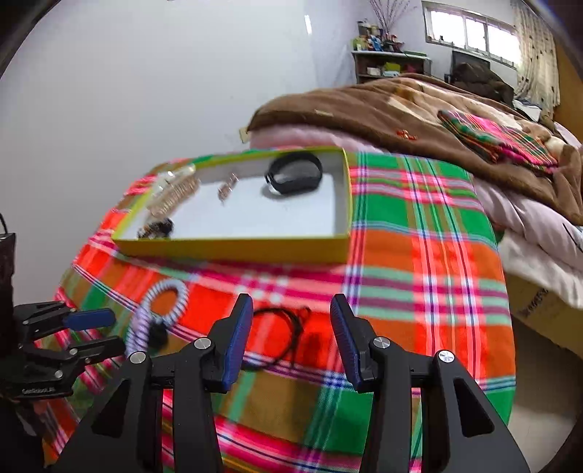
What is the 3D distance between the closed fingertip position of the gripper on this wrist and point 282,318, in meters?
0.03

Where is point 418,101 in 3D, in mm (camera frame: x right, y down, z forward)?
(434, -481, 551)

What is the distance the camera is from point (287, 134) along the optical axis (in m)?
0.45

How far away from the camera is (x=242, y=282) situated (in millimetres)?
184

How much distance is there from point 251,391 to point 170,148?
1072 mm

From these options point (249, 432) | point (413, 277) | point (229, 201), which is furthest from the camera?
point (229, 201)

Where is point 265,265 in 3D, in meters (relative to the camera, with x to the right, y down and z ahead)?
(-0.021, 0.019, 0.192)

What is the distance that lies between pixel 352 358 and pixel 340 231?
0.457ft

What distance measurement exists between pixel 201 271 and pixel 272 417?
142 millimetres

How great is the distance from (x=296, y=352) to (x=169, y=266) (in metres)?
0.16

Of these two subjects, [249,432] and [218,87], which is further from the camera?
[218,87]

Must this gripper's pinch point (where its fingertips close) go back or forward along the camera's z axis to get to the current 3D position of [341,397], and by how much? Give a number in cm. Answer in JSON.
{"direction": "back", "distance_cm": 1.8}

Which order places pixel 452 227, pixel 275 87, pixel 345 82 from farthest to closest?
pixel 345 82 > pixel 275 87 > pixel 452 227

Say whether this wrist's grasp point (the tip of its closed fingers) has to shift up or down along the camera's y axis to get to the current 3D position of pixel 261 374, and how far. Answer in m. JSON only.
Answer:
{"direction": "down", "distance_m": 0.050}

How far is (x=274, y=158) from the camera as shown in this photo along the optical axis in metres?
0.28

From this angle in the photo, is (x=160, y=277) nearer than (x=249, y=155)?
Yes

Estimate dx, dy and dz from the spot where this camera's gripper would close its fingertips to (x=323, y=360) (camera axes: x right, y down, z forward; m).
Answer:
(0.020, 0.039, 0.001)

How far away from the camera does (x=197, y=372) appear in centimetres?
6.1

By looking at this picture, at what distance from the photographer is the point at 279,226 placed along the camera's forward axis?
0.22 meters

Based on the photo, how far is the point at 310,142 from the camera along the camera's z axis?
42.4cm

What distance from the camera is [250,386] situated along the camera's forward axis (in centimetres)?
12.6

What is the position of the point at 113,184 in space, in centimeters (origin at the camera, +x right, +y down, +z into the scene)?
(-76.0, -25.6, 72.2)

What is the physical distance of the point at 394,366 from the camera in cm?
6.2

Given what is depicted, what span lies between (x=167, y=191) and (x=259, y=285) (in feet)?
0.64

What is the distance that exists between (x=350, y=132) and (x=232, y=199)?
0.28 meters

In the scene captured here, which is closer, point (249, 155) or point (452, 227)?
point (452, 227)

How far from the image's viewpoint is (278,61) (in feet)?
3.52
